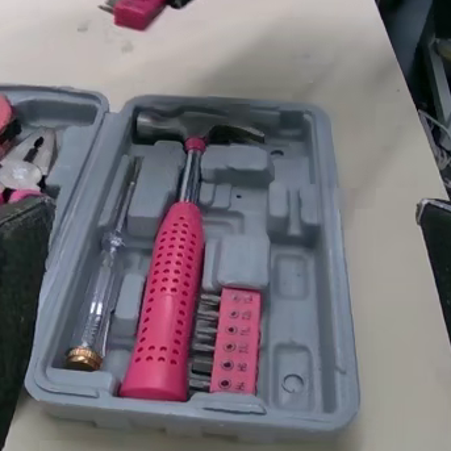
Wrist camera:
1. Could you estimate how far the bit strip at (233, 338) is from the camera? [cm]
19.9cm.
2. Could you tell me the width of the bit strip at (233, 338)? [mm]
16mm.
